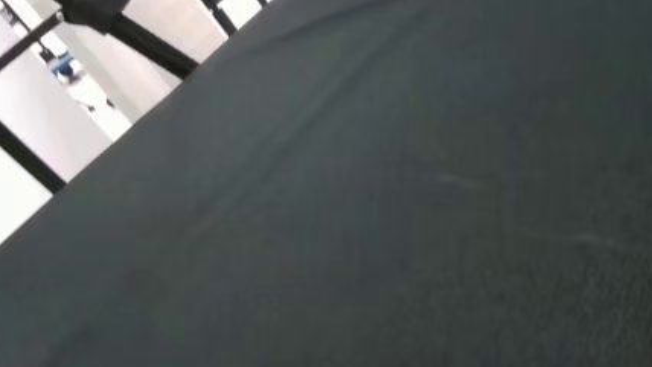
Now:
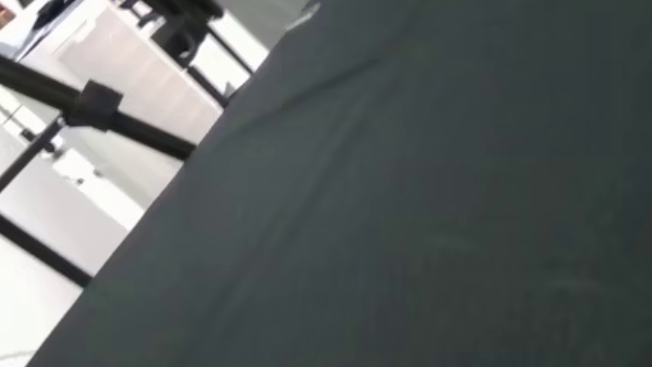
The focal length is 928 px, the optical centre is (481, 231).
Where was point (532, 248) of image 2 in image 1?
[549, 199]
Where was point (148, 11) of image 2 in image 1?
out of view
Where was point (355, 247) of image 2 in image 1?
[347, 179]
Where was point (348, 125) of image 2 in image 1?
[361, 55]
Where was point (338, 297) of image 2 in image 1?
[319, 230]
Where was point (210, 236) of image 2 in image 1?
[194, 155]
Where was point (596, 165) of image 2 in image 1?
[638, 115]
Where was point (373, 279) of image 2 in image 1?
[361, 215]
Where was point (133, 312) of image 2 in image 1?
[97, 224]
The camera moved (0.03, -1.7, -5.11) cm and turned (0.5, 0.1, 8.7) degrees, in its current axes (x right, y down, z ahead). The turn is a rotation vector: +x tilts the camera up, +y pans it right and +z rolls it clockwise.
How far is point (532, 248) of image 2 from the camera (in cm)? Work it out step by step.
Same point in image 1: (549, 199)
Lens distortion: small
Corrected for the turn = (549, 199) rotated by (-0.5, -0.1, -8.7) degrees = (542, 197)
Shift in y = 197 − 248 = -51 px
Pixels from centre = 197 − 231 = -34 px
Depth = (focal length × move down − pixels from centre × move ahead) ÷ shift = (928 × (-1.7) − (-34) × (-5.11)) ÷ (-51) = (-1577.6 − 173.74) ÷ (-51) = -1751.34 ÷ (-51) = 34.3 cm
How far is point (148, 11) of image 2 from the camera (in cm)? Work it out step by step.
Same point in image 1: out of view, so can't triangulate
Depth ≈ 314.0 cm
